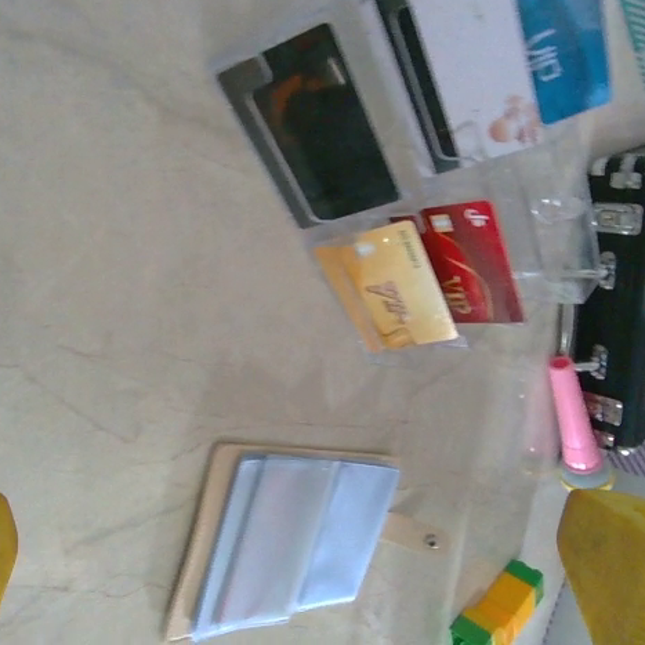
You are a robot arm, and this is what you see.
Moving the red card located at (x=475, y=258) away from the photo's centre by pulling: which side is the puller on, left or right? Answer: Right
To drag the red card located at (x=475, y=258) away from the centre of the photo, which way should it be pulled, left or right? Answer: Right
